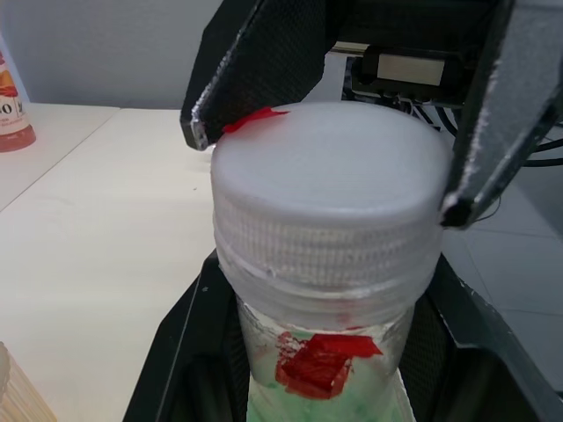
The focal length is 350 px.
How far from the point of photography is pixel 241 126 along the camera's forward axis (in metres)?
0.06

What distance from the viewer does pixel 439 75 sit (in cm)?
9.8

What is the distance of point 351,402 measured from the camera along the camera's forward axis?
0.06 m

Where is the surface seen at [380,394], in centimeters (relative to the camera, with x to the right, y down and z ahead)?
(2.0, 3.6, 6.6)

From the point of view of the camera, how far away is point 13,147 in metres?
0.46

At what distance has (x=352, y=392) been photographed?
62 mm

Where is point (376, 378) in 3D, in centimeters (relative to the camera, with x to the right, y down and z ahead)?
(1.8, 3.1, 6.3)

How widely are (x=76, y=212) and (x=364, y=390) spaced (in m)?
0.37

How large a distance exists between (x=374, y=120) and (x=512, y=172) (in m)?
0.02

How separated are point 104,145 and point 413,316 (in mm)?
510

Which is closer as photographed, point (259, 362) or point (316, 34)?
point (259, 362)

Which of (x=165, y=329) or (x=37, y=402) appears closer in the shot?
(x=165, y=329)

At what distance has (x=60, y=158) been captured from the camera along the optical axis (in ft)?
1.48

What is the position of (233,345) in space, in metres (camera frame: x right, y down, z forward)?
(-0.008, 0.024, 0.061)

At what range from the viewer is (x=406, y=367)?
0.07m

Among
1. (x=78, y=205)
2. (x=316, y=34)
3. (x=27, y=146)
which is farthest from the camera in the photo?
(x=27, y=146)

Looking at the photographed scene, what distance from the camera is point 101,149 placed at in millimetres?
474

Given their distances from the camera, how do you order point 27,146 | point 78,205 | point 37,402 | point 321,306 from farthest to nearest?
point 27,146 → point 78,205 → point 37,402 → point 321,306

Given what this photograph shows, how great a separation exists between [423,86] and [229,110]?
67 mm

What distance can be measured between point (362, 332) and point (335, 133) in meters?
0.03

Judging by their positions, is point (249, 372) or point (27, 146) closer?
point (249, 372)

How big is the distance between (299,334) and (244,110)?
0.04 metres

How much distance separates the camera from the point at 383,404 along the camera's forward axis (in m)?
0.07
